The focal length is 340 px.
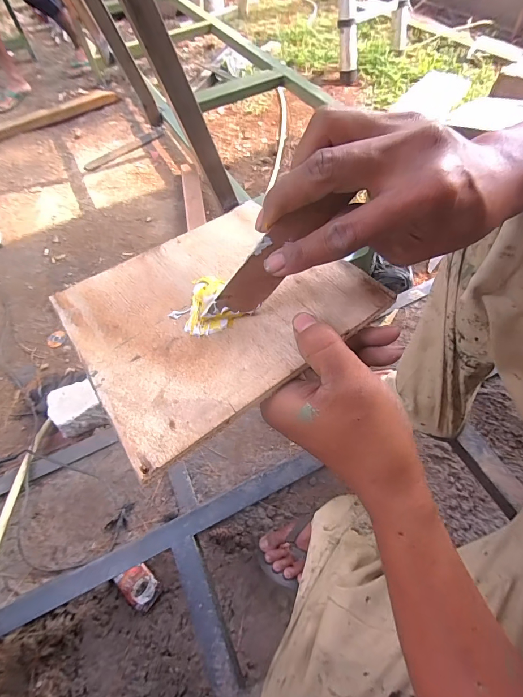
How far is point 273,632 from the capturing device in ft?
2.06

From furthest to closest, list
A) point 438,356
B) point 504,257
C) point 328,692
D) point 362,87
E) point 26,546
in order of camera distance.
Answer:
point 362,87 > point 26,546 > point 438,356 > point 504,257 > point 328,692

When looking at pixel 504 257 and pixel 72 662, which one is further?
pixel 72 662

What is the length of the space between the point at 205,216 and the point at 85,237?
444 mm

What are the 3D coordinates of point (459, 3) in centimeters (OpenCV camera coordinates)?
(104.2, -181.9, 177.7)

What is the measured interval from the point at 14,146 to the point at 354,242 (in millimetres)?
1998

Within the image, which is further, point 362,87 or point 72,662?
point 362,87

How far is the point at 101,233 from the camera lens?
1.23 meters

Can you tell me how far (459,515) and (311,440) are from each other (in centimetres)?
70.5

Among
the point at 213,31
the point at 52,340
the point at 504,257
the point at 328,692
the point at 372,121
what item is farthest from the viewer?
the point at 213,31

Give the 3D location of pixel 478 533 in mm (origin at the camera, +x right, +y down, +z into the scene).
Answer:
(444, 380, 692)

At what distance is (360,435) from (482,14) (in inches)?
101.33

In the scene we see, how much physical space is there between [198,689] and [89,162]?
175.3 centimetres

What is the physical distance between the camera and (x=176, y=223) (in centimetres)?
126.5

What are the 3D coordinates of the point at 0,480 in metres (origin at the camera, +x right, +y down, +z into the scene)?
(-0.600, 0.304, 0.777)

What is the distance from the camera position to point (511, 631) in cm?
29.8

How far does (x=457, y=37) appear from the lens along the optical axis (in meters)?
1.70

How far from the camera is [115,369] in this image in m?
0.20

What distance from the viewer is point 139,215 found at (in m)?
1.27

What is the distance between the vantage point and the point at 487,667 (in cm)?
19.4

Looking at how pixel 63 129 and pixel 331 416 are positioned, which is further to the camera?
pixel 63 129

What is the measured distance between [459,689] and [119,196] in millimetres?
1567

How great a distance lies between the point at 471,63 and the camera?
1.61 metres
